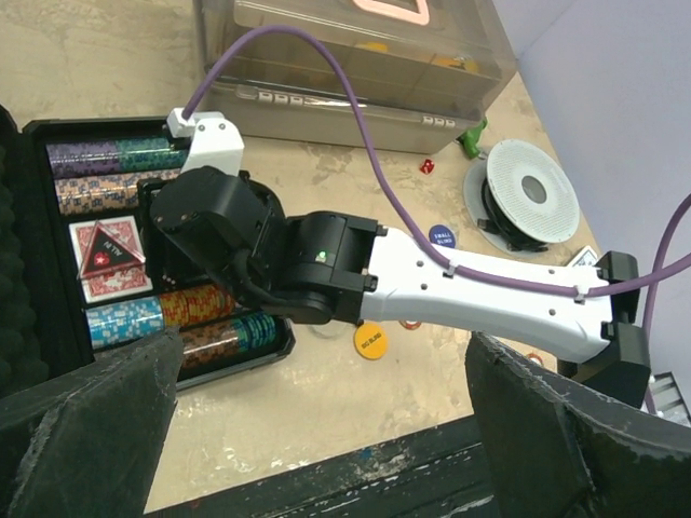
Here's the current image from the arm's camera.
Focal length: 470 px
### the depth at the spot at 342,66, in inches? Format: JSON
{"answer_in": 22.3}

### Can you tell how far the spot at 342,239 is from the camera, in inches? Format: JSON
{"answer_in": 13.7}

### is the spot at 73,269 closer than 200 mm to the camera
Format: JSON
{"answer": false}

